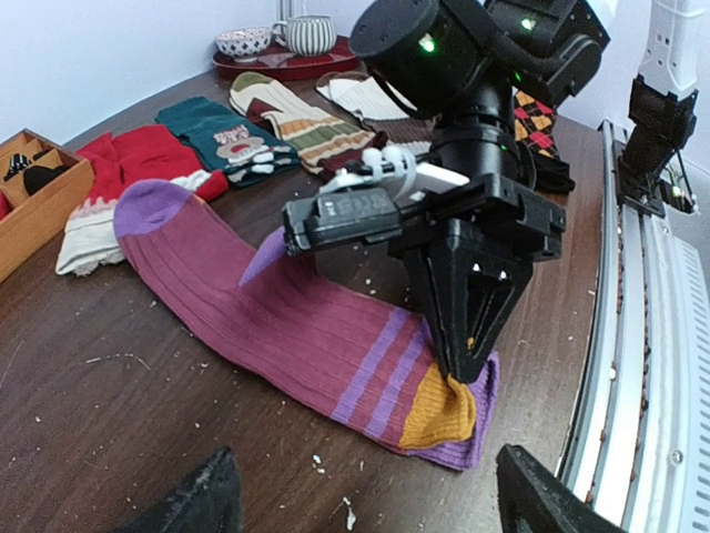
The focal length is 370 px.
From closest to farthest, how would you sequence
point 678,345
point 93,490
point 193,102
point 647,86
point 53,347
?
point 93,490 < point 53,347 < point 678,345 < point 647,86 < point 193,102

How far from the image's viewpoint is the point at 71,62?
38.9 centimetres

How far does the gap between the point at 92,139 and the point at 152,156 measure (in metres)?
0.200

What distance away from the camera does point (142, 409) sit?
18.8 cm

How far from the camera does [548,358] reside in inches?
8.94

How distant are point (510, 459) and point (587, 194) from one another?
1.256 ft

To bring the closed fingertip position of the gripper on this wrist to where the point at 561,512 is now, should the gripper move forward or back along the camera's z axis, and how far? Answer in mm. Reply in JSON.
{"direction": "back", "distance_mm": 36}

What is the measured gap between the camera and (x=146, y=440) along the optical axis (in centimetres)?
17.5

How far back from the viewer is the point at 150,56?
0.507 m

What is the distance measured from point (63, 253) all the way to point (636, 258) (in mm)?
529

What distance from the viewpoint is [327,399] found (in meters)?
0.196

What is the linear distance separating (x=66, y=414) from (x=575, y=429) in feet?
1.064

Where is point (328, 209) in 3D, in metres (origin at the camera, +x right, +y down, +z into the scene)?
(-0.015, -0.029, 0.158)

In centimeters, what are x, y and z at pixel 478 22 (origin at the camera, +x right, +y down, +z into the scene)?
(6.2, -13.9, 16.5)

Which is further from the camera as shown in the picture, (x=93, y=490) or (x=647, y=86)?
(x=647, y=86)

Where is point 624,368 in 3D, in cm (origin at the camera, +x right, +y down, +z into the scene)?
(18.8, 6.6, 22.0)

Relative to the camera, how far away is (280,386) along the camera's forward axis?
0.200 metres

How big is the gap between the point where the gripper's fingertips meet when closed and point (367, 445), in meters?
0.101

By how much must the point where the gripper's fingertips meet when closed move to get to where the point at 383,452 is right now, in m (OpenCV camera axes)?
(0.009, 0.041, 0.091)

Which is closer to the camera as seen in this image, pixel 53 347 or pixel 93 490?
pixel 93 490

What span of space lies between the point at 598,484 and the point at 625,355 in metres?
0.104

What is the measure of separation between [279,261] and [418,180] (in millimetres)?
111

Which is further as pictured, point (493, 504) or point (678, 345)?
point (678, 345)

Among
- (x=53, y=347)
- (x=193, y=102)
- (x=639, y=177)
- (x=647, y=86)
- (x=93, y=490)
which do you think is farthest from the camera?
(x=193, y=102)

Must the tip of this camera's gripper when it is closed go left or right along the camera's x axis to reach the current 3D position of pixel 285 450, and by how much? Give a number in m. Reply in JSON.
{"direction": "left", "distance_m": 0.043}

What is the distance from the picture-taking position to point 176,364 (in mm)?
211

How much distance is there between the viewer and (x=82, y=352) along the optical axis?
207 mm
